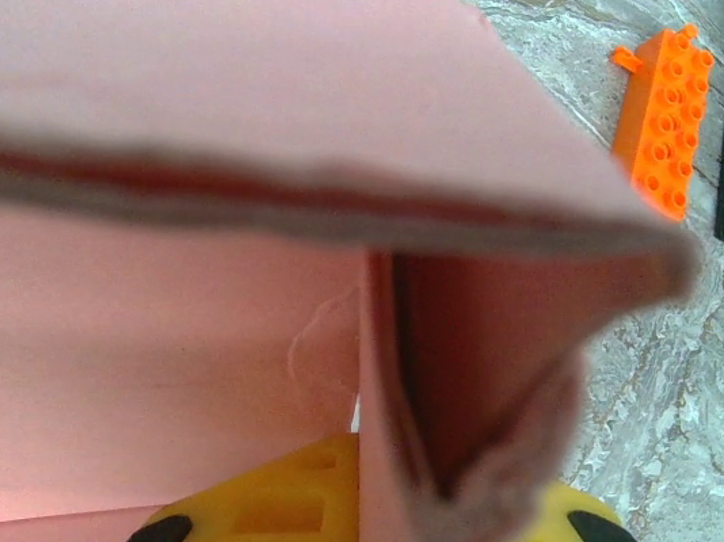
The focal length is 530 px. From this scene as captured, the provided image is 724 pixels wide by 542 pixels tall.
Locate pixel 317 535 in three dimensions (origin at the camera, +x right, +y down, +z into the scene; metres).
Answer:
(-0.005, 0.030, 0.061)

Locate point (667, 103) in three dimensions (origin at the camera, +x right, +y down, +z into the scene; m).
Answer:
(0.143, -0.079, 0.241)

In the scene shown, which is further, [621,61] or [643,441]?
[621,61]

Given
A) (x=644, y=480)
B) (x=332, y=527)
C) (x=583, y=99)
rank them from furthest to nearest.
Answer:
(x=583, y=99) → (x=644, y=480) → (x=332, y=527)

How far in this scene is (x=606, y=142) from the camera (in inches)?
10.06

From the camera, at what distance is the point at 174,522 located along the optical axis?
65 mm

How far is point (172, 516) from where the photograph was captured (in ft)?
0.217

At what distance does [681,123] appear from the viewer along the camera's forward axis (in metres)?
0.247

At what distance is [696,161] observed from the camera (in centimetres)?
27.4

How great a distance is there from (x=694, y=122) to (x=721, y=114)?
0.060 m

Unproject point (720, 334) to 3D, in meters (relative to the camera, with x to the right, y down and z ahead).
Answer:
(0.181, 0.032, 0.262)

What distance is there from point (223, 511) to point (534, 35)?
255mm

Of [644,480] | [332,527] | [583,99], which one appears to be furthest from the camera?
[583,99]

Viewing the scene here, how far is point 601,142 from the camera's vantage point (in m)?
0.254

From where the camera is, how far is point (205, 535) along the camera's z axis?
6.2cm

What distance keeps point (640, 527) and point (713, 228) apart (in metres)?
0.154

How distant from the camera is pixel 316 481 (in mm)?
74

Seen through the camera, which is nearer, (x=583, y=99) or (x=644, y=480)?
(x=644, y=480)

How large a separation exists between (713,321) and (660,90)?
0.118 m

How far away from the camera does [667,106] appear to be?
0.800 ft

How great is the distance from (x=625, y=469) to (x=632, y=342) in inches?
2.23

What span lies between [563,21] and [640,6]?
0.187ft

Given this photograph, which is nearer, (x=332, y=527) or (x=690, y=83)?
(x=332, y=527)
